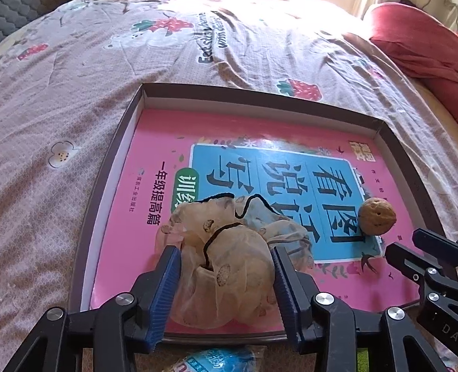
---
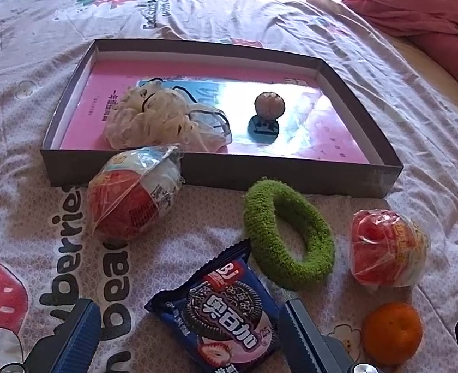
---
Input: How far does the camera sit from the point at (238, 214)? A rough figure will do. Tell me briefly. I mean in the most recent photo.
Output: Estimated at 24 cm.
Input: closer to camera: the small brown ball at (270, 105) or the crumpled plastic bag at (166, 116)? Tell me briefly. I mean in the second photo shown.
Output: The crumpled plastic bag is the nearer one.
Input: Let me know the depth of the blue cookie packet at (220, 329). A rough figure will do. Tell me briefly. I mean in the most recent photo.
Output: The depth is 16 cm.
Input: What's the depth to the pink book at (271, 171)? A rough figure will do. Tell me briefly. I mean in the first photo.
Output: Roughly 22 cm from the viewpoint.
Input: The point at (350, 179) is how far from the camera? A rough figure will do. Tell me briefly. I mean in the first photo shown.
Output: 23 cm from the camera.
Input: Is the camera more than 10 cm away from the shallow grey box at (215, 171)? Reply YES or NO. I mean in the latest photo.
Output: YES.
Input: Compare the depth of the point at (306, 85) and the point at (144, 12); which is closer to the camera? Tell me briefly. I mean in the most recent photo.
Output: Closer: the point at (306, 85)
